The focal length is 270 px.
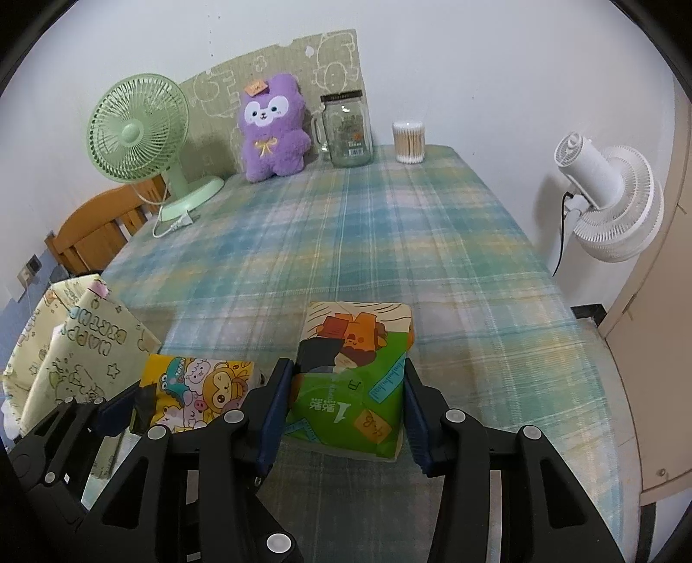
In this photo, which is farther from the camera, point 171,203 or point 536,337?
point 171,203

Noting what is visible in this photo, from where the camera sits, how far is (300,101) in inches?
15.63

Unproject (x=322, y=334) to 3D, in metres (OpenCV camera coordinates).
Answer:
(-0.009, 0.017, 0.119)

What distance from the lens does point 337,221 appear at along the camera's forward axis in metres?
0.304

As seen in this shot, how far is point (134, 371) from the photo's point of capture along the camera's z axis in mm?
176

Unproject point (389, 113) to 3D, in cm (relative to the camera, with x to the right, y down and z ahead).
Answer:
(9.3, -37.8, 44.7)

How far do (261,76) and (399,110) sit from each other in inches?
11.71

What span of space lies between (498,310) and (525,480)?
0.161 metres

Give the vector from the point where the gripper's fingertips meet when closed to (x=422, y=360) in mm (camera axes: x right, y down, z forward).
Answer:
(51, 5, 39)

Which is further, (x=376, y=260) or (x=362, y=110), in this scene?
(x=362, y=110)

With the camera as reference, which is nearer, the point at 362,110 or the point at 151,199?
the point at 362,110

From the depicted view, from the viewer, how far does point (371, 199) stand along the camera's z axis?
0.330 metres

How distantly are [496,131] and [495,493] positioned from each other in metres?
0.636

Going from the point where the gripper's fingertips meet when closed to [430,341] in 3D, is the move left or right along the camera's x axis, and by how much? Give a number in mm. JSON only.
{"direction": "right", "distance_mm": 59}

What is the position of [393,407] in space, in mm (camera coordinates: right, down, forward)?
(19, 41, 94)

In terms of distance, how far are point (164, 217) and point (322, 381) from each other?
555 millimetres

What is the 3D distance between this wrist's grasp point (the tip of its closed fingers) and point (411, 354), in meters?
0.062

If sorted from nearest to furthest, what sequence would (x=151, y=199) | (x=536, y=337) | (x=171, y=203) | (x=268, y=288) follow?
1. (x=536, y=337)
2. (x=268, y=288)
3. (x=171, y=203)
4. (x=151, y=199)

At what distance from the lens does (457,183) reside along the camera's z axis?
0.339 metres

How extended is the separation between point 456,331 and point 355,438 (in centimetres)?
12.1

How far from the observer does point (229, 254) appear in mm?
301

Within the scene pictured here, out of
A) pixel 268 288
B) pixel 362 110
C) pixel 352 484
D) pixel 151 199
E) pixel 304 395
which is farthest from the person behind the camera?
pixel 151 199

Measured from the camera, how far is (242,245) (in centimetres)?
30.9

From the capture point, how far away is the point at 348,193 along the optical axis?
354 mm

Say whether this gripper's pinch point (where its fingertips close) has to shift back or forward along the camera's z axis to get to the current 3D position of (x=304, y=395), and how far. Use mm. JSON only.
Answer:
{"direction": "back", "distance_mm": 29}

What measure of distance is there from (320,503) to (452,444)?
97 mm

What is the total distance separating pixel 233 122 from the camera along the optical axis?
18.26 inches
